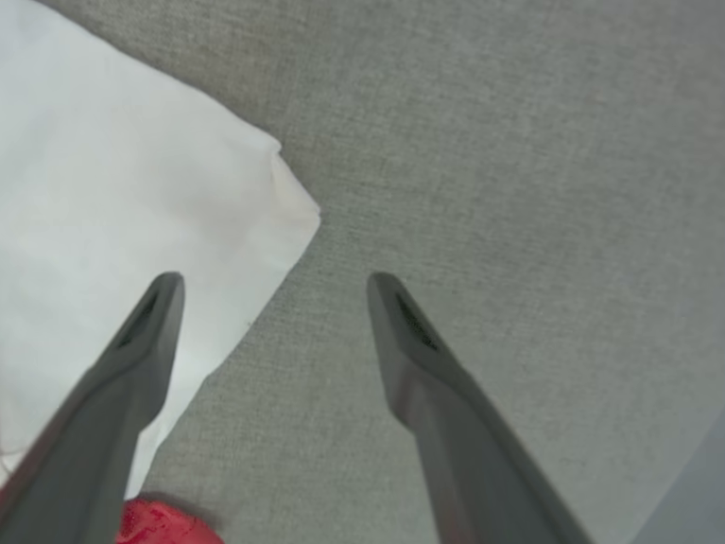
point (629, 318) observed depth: 20.7 cm
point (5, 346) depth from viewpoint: 12.8 cm
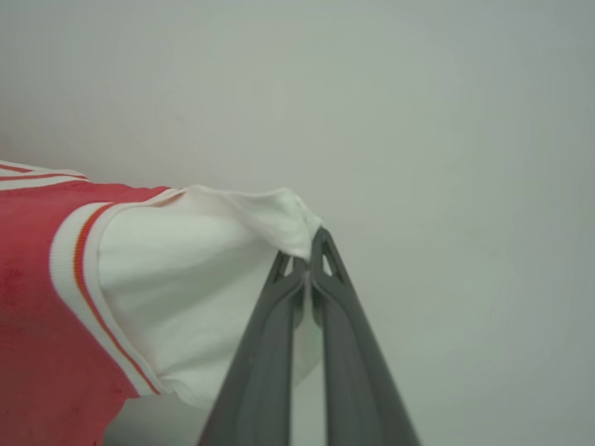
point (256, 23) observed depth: 24.3 cm
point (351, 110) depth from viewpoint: 25.4 cm
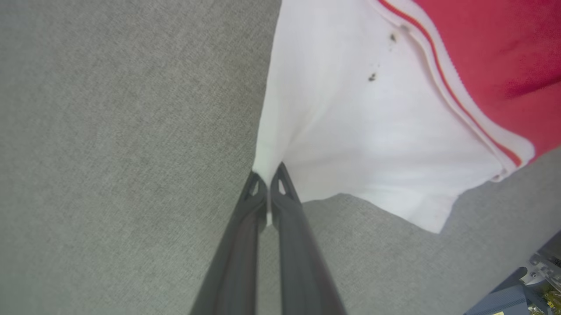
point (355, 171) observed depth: 12.8 cm
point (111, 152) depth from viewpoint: 14.4 cm
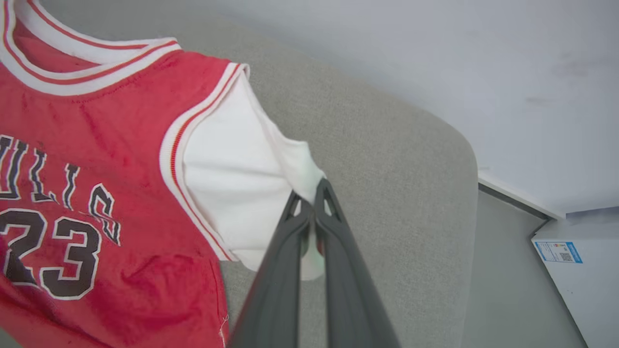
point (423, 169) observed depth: 35.4 cm
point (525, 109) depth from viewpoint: 46.6 cm
